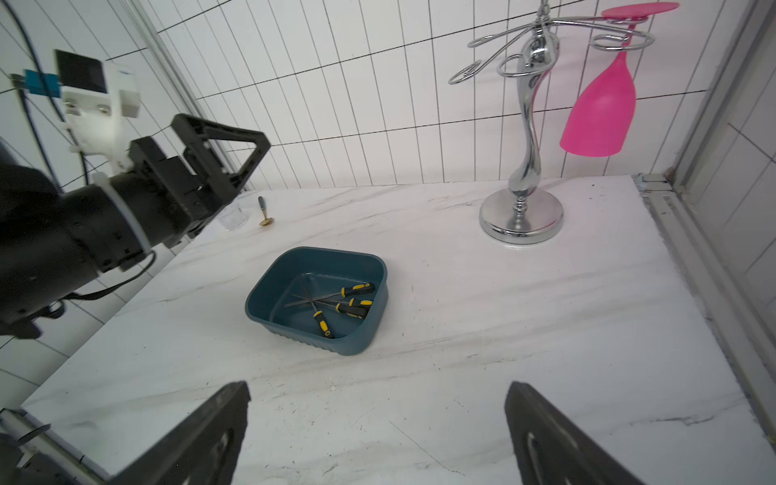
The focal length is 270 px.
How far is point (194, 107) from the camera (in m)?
0.83
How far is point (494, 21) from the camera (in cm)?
50.6
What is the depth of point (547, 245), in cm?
49.3
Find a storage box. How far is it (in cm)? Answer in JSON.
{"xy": [268, 275], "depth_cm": 53.0}
